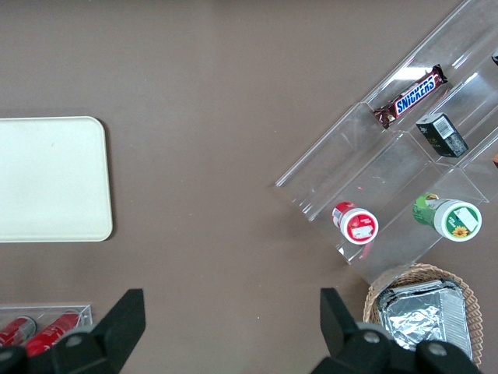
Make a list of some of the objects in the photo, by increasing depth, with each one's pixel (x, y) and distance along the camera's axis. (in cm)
red white container: [359, 226]; 42.2 cm
small black box: [438, 129]; 46.5 cm
chocolate bar: [426, 85]; 51.9 cm

